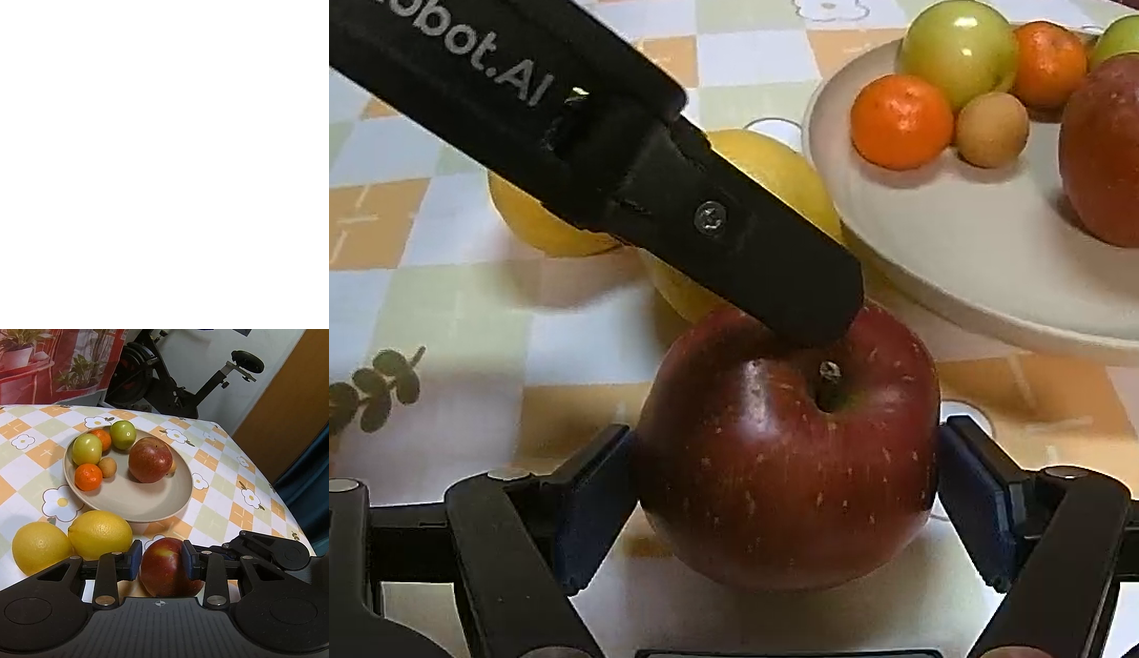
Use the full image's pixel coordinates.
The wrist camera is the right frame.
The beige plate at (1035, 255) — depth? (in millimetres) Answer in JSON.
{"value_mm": 241}
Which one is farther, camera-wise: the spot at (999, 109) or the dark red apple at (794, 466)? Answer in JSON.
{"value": "spot at (999, 109)"}
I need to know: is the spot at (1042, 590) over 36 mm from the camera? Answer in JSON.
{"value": true}
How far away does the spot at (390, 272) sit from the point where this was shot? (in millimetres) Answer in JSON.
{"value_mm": 260}
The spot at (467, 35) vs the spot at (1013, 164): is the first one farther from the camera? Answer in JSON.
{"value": false}
